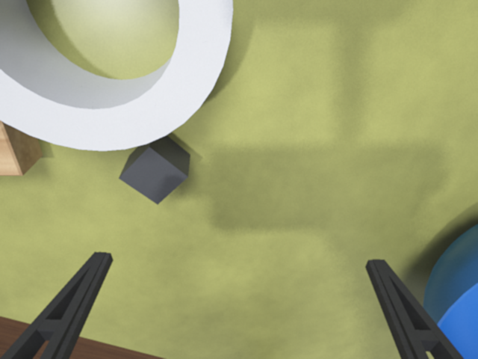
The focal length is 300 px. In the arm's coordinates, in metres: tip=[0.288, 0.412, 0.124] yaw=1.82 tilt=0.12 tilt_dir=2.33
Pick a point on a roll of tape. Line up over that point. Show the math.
Roll of tape: at (101, 102)
Going straight down, the gripper lands at: (225, 146)
Gap right in the picture ≈ -0.056 m
Gap up in the picture ≈ 0.042 m
Picture right, in the arm's axes = (cos(yaw), sin(yaw)) = (cos(1.82), sin(1.82)) = (-0.247, 0.969)
Picture up, in the arm's axes = (-sin(yaw), cos(yaw)) = (-0.969, -0.247)
Move = gap right × picture right + gap up × picture up = -0.056 × (-0.247, 0.969) + 0.042 × (-0.969, -0.247) = (-0.027, -0.065) m
Target = tip + move = (0.288, 0.412) + (-0.027, -0.065) = (0.261, 0.347) m
Length of the move = √((-0.027)² + (-0.065)²) = 0.070 m
Lined up to begin with (within 0.02 m)? 0.070 ≥ 0.02, so no
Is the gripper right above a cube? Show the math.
Cube: at (156, 168)
Going straight down, the gripper lands at: (225, 146)
Gap right in the picture ≈ -0.040 m
Gap up in the picture ≈ 0.001 m
Picture right, in the arm's axes = (cos(yaw), sin(yaw)) = (cos(1.82), sin(1.82)) = (-0.247, 0.969)
Picture up, in the arm's axes = (-sin(yaw), cos(yaw)) = (-0.969, -0.247)
Move = gap right × picture right + gap up × picture up = -0.040 × (-0.247, 0.969) + 0.001 × (-0.969, -0.247) = (0.009, -0.039) m
Target = tip + move = (0.288, 0.412) + (0.009, -0.039) = (0.297, 0.373) m
Length of the move = √(0.009² + (-0.039)²) = 0.040 m
Lined up (within 0.02 m)? 0.040 ≥ 0.02, so no
